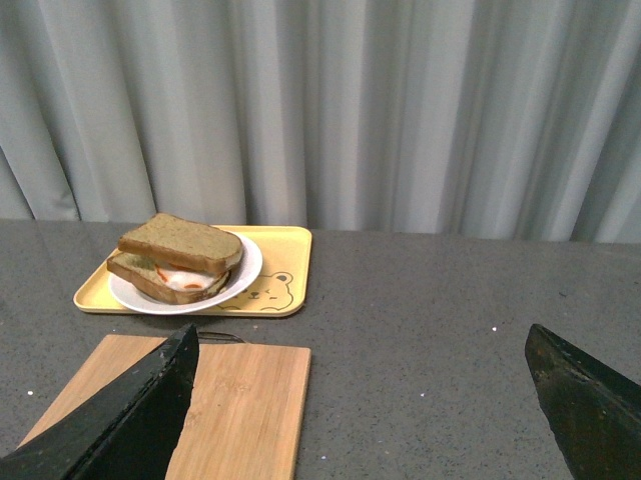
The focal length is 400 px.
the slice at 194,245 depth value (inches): 20.2
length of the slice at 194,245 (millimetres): 147
